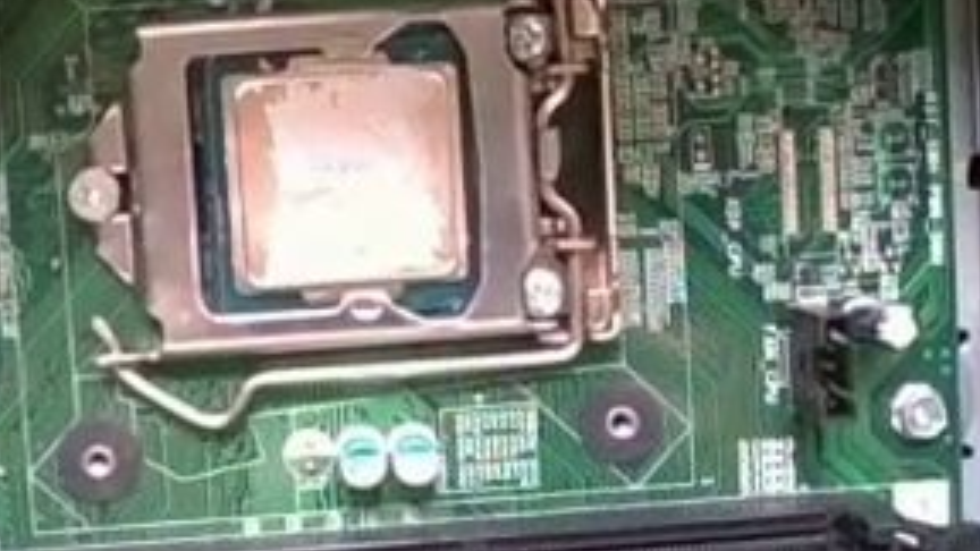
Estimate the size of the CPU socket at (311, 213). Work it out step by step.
Real span ≈ 7.2 cm
Edges: (97, 235), (612, 183)
Span in pixels = √((612 - 97)² + (235 - 183)²) = 518 px
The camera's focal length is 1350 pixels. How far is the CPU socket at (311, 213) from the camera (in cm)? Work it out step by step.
Depth = focal length × real span / span in pixels = 1350 × 7.2 / 518 = 18.8 cm
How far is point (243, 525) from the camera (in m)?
0.192
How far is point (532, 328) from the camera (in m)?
0.188
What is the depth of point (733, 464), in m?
0.194
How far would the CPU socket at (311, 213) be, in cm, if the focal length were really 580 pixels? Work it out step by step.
Depth = focal length × real span / span in pixels = 580 × 7.2 / 518 = 8.1 cm
